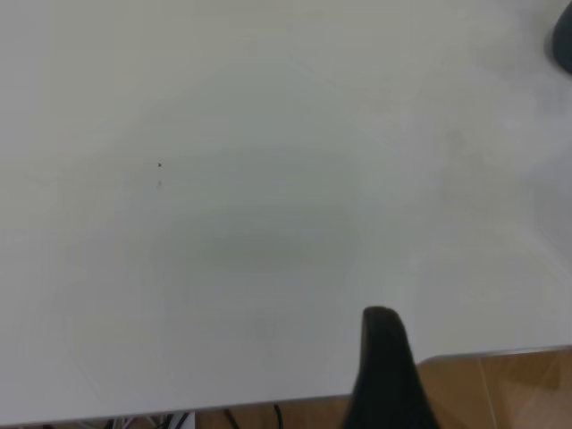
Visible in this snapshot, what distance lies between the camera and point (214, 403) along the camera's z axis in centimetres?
44.8

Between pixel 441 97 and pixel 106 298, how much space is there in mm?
389

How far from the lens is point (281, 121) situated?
56.5 centimetres

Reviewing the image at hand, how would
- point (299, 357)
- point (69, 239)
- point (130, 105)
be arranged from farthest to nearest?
1. point (130, 105)
2. point (69, 239)
3. point (299, 357)

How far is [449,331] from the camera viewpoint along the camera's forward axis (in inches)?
18.67

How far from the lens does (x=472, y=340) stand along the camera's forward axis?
471mm

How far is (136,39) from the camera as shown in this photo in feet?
2.00

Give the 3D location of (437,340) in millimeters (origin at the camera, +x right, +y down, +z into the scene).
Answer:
(124, 102, 471)

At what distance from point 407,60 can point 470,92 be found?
0.08 metres

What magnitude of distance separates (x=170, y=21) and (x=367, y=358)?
1.953ft

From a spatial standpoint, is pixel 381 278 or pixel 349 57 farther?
pixel 349 57

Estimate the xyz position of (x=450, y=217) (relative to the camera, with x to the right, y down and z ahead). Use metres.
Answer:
(0.150, -0.003, 0.521)

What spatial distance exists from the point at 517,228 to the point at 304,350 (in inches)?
9.09

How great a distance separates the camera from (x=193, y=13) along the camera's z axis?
626 millimetres

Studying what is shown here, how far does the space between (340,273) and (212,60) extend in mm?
277

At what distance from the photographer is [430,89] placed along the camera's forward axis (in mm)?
584

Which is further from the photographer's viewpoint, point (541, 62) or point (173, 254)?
point (541, 62)

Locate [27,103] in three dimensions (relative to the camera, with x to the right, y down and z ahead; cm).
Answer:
(-27.3, -12.2, 57.1)

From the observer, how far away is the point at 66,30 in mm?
613

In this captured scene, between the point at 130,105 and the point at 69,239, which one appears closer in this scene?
the point at 69,239

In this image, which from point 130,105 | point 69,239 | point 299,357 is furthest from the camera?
point 130,105

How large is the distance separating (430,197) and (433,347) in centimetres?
14.5

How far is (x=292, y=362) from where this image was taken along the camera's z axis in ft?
1.51
